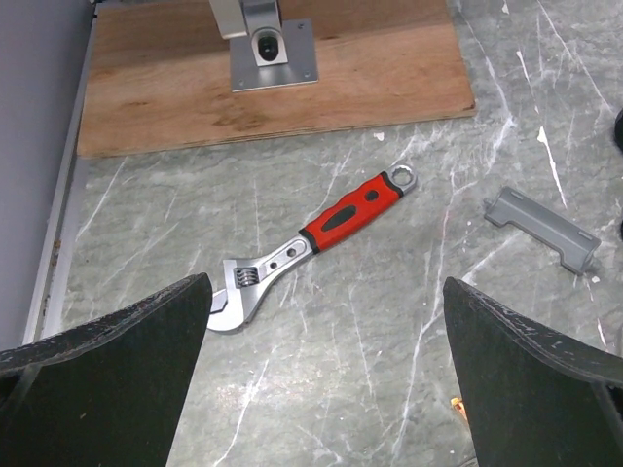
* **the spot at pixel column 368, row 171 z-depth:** 17.5 inches.
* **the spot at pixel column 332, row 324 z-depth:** 15.2 inches.
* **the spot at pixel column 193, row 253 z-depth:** 16.9 inches.
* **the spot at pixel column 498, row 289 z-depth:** 15.1 inches.
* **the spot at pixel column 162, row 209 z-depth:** 17.8 inches.
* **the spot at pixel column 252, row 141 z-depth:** 18.6 inches.
